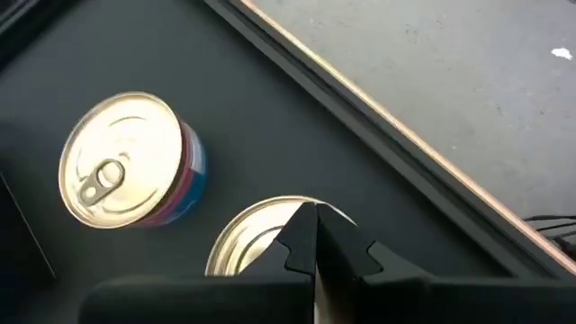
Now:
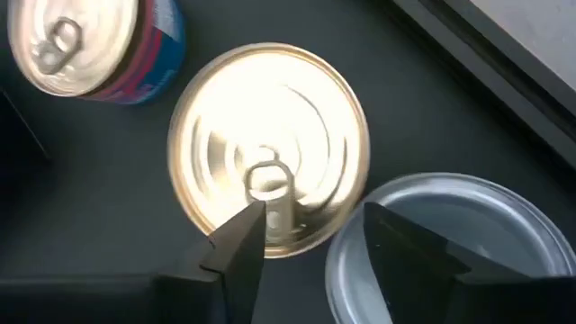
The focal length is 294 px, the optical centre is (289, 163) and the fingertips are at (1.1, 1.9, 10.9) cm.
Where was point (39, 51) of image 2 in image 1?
[82, 186]
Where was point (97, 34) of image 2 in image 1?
[140, 174]
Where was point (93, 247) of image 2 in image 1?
out of view
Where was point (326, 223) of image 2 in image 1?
out of view
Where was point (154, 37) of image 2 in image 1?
[188, 175]
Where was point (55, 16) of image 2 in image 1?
[102, 157]
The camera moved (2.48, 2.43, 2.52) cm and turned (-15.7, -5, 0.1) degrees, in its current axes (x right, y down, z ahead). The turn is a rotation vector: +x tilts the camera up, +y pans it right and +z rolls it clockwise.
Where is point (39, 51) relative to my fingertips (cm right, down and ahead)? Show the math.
Same point in image 1: (82, 186)
Lens distortion: small
Without the rotation = (82, 186) rotated by (15.7, 5, -0.1) degrees = (115, 106)
Disparity in x = 115 - 39 = 76 px
Pixels from centre = 115 - 289 = -174 px
Depth = (focal length * move right - pixels from centre * move ahead) / disparity = (294 * 2.48 - (-174) * 2.52) / 76 = (729.12 - (-438.48)) / 76 = 1167.6 / 76 = 15.4 cm
Right of the camera ≈ -13.3 cm
Down from the camera ≈ -5.9 cm
From the fingertips = (right, down, depth) - fingertips = (-13.3, -5.9, 15.4) - (1.1, 1.9, 10.9) = (-14.4, -7.8, 4.5) cm
Between the fingers? no
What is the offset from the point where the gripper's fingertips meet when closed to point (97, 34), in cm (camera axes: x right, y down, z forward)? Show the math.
Same point in image 1: (140, 174)
Lens distortion: small
Without the rotation = (140, 174) rotated by (15.7, 5, -0.1) degrees = (168, 93)
Disparity in x = 168 - 97 = 71 px
Pixels from centre = 168 - 289 = -121 px
Depth = (focal length * move right - pixels from centre * move ahead) / disparity = (294 * 2.48 - (-121) * 2.52) / 71 = (729.12 - (-304.92)) / 71 = 1034.04 / 71 = 14.6 cm
Right of the camera ≈ -9.7 cm
Down from the camera ≈ -6.5 cm
From the fingertips = (right, down, depth) - fingertips = (-9.7, -6.5, 14.6) - (1.1, 1.9, 10.9) = (-10.8, -8.4, 3.7) cm
Between the fingers? no
